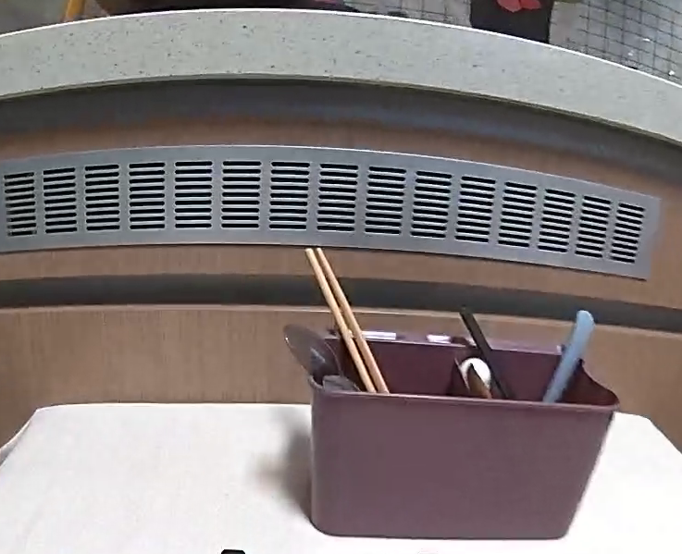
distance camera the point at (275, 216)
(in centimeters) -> 45.0 cm
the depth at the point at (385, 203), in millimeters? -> 455 mm
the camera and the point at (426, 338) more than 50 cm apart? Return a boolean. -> False
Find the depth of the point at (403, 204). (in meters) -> 0.457 m
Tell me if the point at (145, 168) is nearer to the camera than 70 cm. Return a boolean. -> True
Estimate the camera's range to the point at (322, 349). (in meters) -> 0.348 m
